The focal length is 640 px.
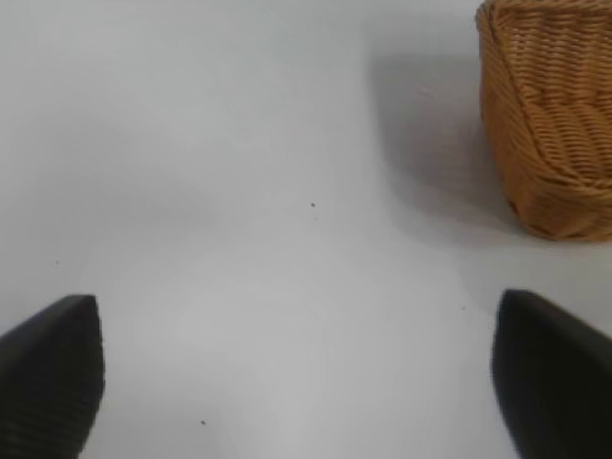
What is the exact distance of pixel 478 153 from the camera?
505 mm

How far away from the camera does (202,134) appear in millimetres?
499

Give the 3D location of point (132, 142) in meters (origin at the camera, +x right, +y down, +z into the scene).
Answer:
(-0.133, -0.067, 0.488)

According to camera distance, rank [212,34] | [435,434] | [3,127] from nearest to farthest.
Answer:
[435,434] < [3,127] < [212,34]

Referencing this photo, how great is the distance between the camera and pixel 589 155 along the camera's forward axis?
1.573 ft

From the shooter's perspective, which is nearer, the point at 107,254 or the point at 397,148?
the point at 107,254

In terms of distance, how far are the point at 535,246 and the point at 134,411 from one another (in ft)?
0.941

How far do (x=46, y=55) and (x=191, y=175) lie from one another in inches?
7.29

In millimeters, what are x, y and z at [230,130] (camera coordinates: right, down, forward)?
(-60, -78, 502)

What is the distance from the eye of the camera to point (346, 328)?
15.99 inches

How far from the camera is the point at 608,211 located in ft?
1.251

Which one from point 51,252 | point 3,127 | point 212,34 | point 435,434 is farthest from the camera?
point 212,34

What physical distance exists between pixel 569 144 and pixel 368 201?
159 mm

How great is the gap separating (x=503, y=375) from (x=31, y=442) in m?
0.081

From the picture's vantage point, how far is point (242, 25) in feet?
1.911

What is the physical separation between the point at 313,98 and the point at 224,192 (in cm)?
12.5

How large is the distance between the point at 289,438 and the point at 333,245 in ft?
0.446

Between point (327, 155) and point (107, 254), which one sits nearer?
point (107, 254)

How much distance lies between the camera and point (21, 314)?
0.396m

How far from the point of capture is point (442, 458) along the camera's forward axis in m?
0.363

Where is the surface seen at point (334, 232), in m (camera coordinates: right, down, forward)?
(0.020, 0.002, 0.450)

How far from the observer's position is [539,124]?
0.492 metres

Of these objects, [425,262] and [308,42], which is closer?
[425,262]
